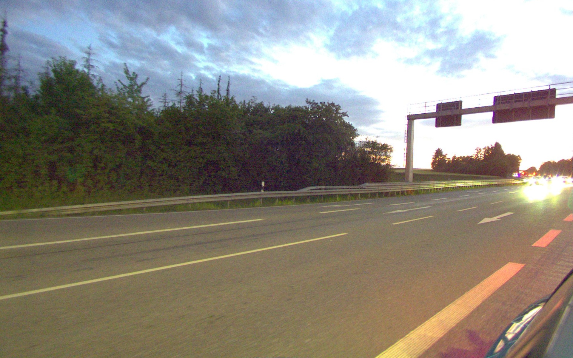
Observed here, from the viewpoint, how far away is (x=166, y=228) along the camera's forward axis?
27.7ft

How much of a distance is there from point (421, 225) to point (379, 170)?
22.2m

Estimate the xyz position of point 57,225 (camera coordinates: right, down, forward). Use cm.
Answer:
(-672, 142, 883)

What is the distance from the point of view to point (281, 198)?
2089 centimetres

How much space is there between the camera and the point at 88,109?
1777 centimetres

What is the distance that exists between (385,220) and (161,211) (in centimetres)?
934

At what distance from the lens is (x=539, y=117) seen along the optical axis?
23.3 m

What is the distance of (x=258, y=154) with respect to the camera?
2079 cm

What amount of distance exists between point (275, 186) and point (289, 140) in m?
3.55

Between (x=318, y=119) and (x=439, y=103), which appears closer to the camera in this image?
(x=318, y=119)

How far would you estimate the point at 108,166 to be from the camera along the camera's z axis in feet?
50.6

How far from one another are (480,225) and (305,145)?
50.6 feet

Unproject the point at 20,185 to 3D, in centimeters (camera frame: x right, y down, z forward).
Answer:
(-1226, 43, 1384)

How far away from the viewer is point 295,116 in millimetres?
23592

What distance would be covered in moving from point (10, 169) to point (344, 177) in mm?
22347

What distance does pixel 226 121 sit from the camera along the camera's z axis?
2064 centimetres

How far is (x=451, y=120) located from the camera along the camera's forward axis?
27.8 metres

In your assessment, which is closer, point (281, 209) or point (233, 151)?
point (281, 209)

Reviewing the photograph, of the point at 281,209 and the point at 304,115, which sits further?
the point at 304,115

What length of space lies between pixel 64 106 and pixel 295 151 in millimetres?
14807

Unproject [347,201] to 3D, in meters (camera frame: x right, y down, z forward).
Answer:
(4.09, 1.59, 18.74)

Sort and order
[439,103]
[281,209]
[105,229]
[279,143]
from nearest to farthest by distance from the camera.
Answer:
[105,229] < [281,209] < [279,143] < [439,103]

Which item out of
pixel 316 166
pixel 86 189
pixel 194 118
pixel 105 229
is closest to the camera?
pixel 105 229
